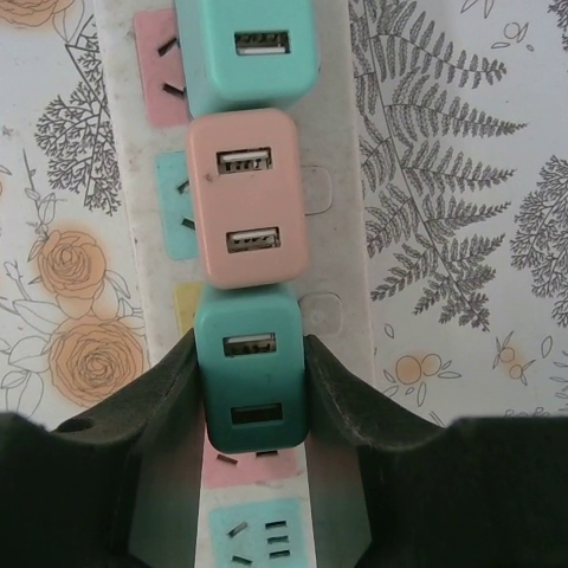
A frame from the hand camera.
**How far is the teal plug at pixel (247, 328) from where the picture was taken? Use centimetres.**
11.0

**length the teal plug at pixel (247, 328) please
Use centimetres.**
4.1

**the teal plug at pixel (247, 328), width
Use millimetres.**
25

